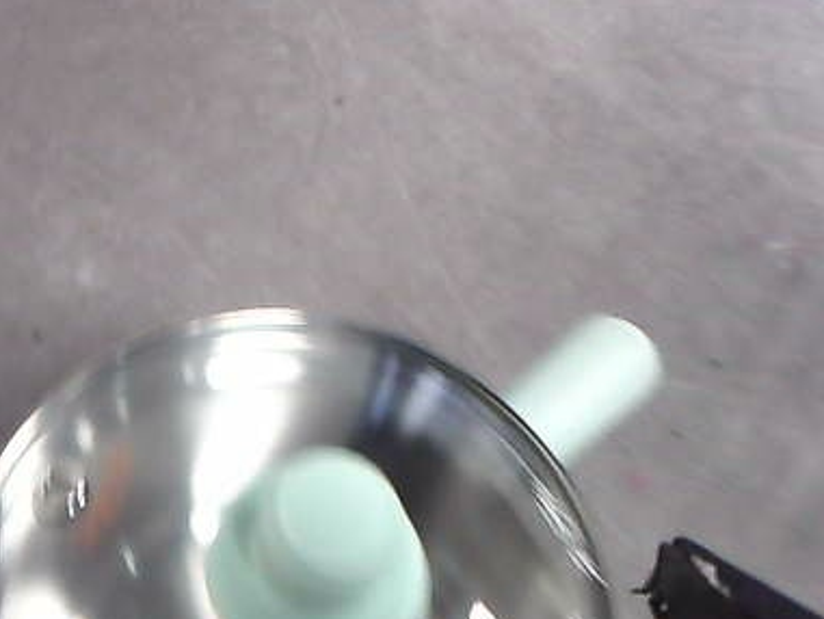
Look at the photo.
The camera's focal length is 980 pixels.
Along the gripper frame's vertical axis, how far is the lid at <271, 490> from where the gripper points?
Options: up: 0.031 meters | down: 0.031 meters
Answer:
down: 0.031 meters
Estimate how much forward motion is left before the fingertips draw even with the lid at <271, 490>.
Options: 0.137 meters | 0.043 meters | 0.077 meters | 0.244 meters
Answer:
0.077 meters
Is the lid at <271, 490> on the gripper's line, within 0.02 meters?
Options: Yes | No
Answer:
No
